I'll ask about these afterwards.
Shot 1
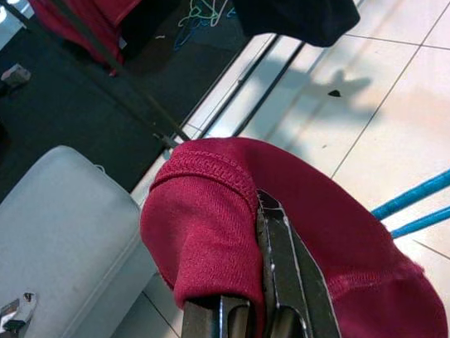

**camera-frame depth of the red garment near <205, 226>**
0.078 m

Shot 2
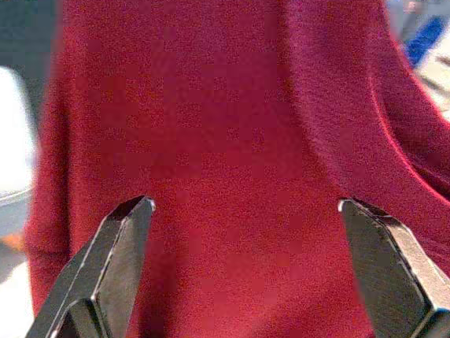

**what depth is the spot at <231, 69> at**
0.098 m

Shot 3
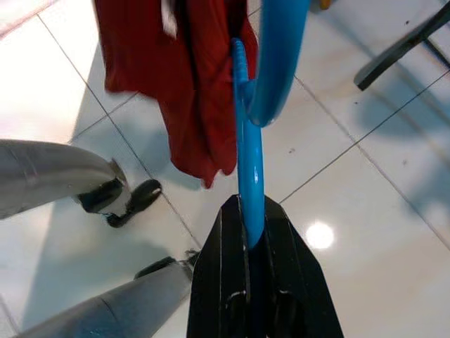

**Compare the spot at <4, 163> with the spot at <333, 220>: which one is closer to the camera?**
The spot at <4, 163>

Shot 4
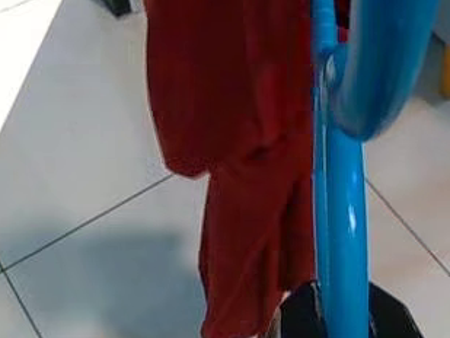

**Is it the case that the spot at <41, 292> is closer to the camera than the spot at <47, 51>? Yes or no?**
Yes

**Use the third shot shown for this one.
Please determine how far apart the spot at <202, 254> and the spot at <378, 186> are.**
0.873 m

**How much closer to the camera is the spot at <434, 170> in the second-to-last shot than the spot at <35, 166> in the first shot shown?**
0.197 m

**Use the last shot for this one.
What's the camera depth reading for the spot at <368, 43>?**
0.056 m

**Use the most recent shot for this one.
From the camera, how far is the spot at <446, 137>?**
0.983 m

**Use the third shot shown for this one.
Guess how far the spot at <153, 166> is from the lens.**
0.874 m

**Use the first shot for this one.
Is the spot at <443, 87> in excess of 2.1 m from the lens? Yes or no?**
No

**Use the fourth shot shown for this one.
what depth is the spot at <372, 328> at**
0.079 m

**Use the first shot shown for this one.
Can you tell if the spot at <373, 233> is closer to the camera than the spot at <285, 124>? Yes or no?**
Yes

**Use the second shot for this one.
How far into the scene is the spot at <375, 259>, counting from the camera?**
0.084 m

